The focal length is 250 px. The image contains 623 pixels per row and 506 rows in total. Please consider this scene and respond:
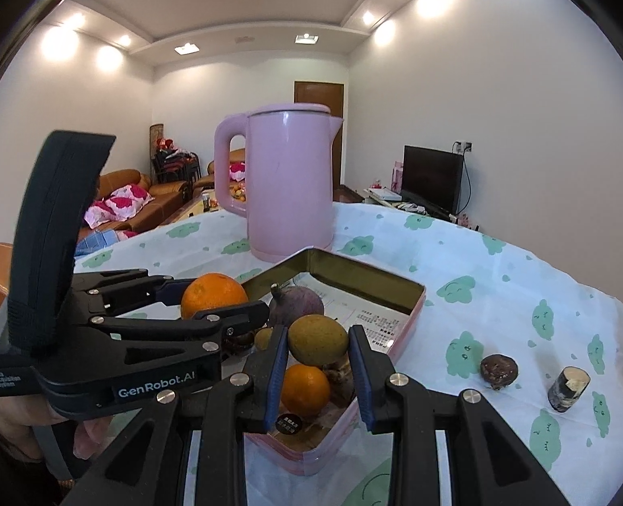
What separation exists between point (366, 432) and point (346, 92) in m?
4.717

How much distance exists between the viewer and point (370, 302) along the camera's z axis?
273mm

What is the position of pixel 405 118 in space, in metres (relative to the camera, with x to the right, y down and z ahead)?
(0.962, -1.417, 2.164)

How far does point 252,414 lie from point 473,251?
0.373 meters

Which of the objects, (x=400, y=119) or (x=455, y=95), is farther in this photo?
(x=400, y=119)

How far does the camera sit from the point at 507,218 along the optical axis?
45.16 inches

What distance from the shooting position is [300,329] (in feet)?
0.364

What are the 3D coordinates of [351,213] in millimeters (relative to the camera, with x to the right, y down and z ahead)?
(73, -73, 449)

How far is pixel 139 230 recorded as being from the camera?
1828 mm

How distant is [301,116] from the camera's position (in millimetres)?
288

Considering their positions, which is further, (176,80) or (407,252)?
(176,80)

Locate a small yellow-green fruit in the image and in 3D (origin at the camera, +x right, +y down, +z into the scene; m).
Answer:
(317, 339), at (0.003, 0.039, 0.106)

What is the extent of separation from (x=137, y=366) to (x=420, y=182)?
2.153m

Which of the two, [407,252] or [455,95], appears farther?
[455,95]

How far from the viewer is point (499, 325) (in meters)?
0.229

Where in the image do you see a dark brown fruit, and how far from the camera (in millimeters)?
[499,370], 149 millimeters

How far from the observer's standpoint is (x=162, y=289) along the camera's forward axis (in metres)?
0.148

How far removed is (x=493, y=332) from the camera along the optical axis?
220mm

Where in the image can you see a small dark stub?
(568, 389)

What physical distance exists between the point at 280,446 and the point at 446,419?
0.083 metres
